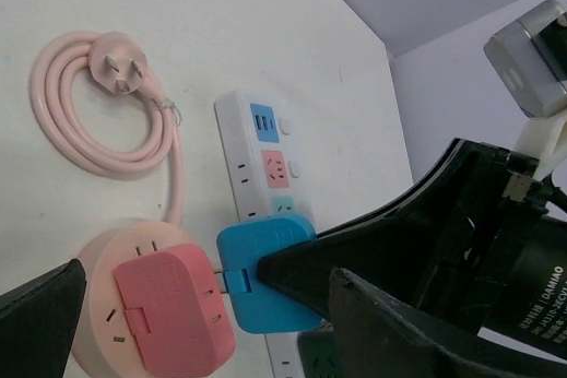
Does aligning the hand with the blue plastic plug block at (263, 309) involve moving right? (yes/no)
yes

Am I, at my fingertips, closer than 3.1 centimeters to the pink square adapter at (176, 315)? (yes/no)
no

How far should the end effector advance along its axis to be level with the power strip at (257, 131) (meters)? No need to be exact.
Close to 0.21 meters.

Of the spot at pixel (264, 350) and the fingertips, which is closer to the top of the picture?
The fingertips are nearer the top of the picture than the spot at pixel (264, 350).

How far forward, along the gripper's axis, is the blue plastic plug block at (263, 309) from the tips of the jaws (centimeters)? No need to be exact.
Something like 4 centimeters.

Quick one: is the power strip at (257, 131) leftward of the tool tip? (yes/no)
no

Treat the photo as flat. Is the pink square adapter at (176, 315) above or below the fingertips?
The pink square adapter at (176, 315) appears below the fingertips in the photo.

